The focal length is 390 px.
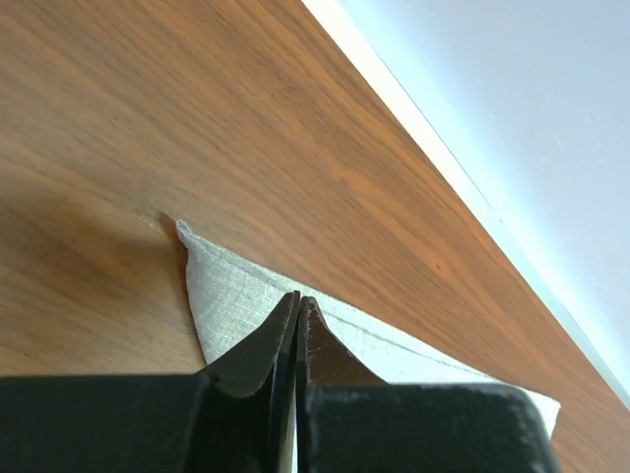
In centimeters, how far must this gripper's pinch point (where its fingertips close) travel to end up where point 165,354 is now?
8.4

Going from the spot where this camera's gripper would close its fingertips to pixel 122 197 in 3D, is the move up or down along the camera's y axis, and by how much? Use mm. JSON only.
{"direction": "up", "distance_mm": 43}

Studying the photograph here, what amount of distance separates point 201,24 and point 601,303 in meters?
0.490

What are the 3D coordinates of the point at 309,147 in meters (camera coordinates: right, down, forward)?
(-0.007, -0.054, 0.224)

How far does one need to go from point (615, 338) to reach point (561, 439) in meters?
0.150

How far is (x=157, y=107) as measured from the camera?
175mm

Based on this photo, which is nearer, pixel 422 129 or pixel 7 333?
pixel 7 333

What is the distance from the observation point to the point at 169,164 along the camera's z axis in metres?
0.180

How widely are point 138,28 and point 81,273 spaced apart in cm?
11.0

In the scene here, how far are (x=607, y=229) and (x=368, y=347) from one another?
0.230 meters

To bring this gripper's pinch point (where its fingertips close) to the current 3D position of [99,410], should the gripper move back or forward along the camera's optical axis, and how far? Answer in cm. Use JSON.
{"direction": "back", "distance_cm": 11.7}

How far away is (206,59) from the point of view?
0.186 m

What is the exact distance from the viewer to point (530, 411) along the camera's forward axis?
0.033 metres

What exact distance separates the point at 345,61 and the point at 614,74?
14.9 cm

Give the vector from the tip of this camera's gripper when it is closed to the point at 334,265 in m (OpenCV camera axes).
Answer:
(0.016, -0.008, 0.095)

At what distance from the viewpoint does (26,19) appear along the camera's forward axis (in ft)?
0.477

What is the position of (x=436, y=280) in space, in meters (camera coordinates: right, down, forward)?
(0.091, 0.032, 0.304)

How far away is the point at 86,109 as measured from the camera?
15.9 centimetres

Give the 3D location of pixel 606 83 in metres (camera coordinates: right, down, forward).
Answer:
(0.160, -0.087, 0.212)

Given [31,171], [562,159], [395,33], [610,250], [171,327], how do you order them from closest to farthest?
[31,171]
[171,327]
[395,33]
[562,159]
[610,250]

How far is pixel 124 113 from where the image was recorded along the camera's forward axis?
0.549 ft

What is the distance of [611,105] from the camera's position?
222 mm

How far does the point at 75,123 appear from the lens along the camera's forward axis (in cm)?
15.7

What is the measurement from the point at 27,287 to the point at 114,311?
3.4 cm

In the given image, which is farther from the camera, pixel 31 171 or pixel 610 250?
pixel 610 250

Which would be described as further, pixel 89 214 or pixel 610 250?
pixel 610 250

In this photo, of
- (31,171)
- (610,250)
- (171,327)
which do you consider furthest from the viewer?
(610,250)
